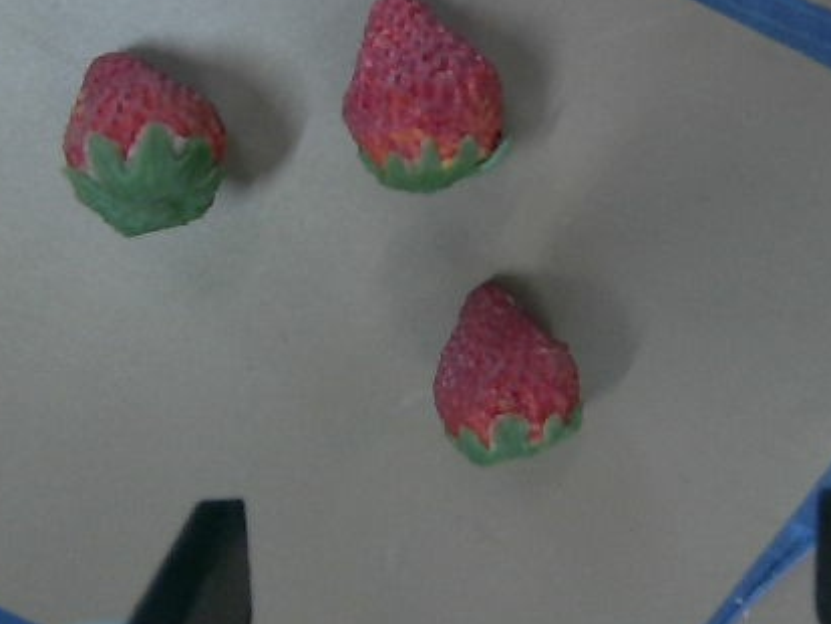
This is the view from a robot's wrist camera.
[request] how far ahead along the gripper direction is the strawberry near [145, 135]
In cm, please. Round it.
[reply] It's 2 centimetres.
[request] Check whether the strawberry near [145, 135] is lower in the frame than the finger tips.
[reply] No.
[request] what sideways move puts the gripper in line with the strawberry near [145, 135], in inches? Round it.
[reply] From here, 3 inches to the left.
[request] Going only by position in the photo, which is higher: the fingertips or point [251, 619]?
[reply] In the photo, the fingertips appear higher than point [251, 619].
